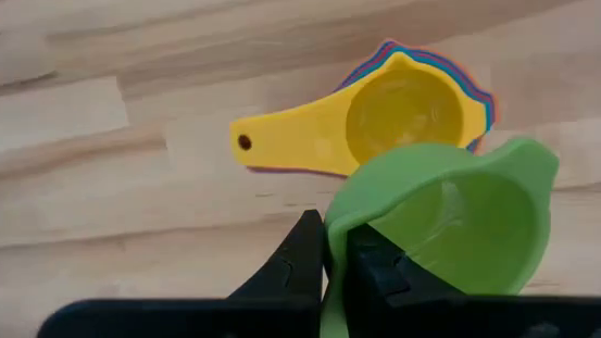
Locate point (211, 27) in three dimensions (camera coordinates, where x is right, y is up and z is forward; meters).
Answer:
(-0.063, 0.100, 0.247)

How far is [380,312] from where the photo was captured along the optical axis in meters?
0.064

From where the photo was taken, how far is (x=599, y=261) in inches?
9.93

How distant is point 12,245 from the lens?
1.129 feet

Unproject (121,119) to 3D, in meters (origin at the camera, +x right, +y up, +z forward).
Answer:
(-0.145, 0.041, 0.281)

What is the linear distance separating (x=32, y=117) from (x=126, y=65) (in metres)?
0.107

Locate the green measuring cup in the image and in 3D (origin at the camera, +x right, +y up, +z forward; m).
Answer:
(446,221), at (0.054, -0.019, 0.130)

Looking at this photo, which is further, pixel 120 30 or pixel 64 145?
pixel 64 145

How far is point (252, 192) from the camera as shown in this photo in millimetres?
281

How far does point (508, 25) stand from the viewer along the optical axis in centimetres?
21.7

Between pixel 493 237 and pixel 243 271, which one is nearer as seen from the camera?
pixel 493 237

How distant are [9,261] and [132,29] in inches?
10.97

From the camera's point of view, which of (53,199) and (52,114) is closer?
(52,114)

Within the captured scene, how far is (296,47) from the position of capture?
24.1cm

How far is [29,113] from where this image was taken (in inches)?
11.56

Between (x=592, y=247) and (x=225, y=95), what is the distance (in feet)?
0.935

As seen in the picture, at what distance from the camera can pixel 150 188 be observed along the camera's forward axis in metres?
0.296

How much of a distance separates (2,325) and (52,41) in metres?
0.325
